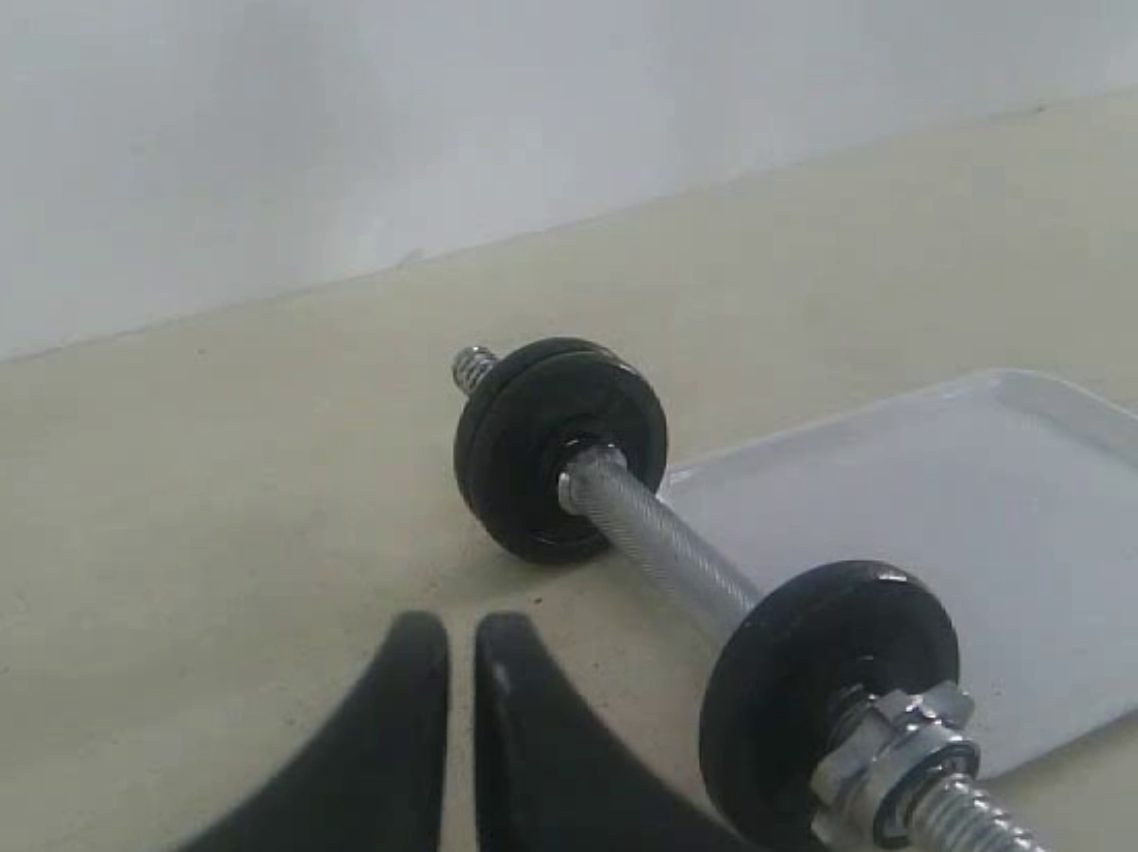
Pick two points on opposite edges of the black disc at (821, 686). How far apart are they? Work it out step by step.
Real size ≈ 8.6 cm
Edge pixels: (722, 811), (909, 576)
Apparent size = sqrt((909 - 722)^2 + (811 - 576)^2) = 300 px
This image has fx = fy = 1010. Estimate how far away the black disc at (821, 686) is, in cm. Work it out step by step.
Depth = focal length * real size / apparent size = 1010 * 8.6 / 300 = 29.0 cm
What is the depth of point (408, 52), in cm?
66.7
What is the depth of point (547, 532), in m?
0.41
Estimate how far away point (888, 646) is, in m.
0.29
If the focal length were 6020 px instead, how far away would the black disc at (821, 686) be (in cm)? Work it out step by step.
Depth = focal length * real size / apparent size = 6020 * 8.6 / 300 = 172.6 cm
